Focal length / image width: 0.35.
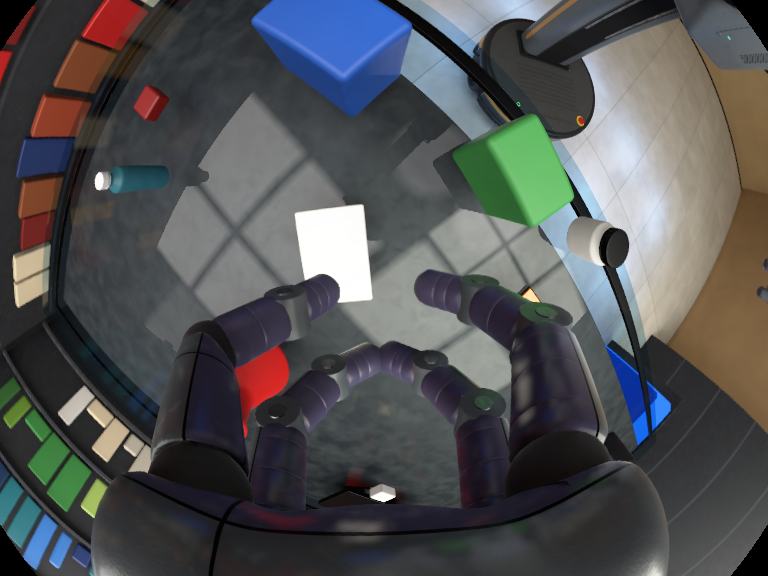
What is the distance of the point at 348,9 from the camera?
145mm

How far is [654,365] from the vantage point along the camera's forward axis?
1400 mm

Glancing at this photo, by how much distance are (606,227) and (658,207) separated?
196.7 cm

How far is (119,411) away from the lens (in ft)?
3.60

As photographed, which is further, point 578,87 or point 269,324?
point 578,87

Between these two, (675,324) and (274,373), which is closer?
(274,373)

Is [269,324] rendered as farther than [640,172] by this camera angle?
No

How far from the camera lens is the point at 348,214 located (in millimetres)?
331

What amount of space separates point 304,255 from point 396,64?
26.1 centimetres

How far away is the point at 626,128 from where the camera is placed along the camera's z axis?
3.296 ft

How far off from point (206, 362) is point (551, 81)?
133.6cm

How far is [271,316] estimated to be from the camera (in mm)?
99

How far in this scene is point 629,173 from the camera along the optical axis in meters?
1.11

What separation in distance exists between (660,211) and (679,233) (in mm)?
441

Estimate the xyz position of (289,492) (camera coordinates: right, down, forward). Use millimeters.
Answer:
(-31, 67, 68)

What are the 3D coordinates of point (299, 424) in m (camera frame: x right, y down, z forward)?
(-0.036, 0.057, 0.101)

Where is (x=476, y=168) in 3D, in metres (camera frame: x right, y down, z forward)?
(0.101, -0.131, 0.266)

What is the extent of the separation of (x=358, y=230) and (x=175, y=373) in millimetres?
301

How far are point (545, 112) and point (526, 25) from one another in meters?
0.43

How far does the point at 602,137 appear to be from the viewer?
104.1 centimetres

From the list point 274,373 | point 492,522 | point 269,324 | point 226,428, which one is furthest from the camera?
point 274,373

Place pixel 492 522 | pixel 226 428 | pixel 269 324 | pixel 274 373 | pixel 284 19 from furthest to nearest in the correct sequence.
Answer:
1. pixel 274 373
2. pixel 284 19
3. pixel 269 324
4. pixel 226 428
5. pixel 492 522

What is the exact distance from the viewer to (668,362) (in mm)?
1287
